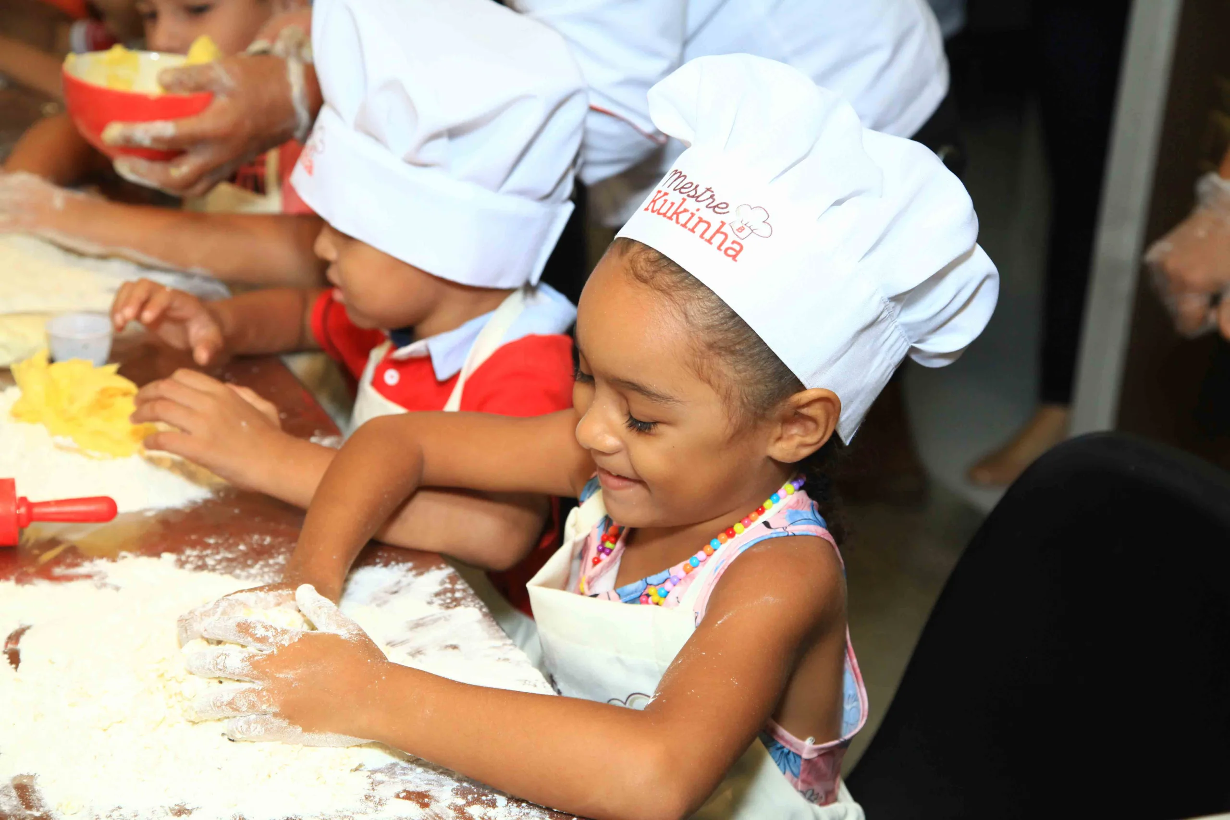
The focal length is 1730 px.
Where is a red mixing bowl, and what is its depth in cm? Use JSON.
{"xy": [126, 104], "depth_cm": 163.4}
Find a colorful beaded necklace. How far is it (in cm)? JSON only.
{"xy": [701, 552], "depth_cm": 127.4}
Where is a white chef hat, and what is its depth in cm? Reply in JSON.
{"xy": [815, 227], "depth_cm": 115.9}
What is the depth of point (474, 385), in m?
1.493
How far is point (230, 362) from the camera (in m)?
1.570
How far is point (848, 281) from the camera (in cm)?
116.7
